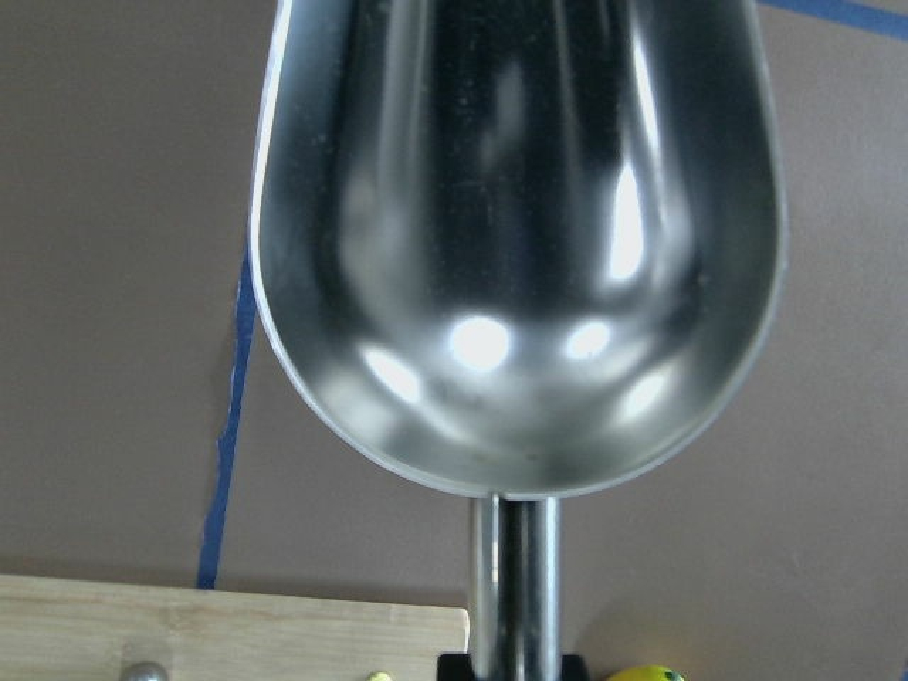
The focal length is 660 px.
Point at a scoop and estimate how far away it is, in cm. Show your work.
Pixel: (518, 216)
Edges: (271, 340), (761, 340)
Apparent span = 761 - 271 = 490 px
Physical span ≈ 10.3 cm
Depth = focal length · physical span / apparent span = 660 · 10.3 / 490 = 13.9 cm
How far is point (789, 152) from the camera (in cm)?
30.8
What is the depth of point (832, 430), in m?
0.34
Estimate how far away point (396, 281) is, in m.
0.15
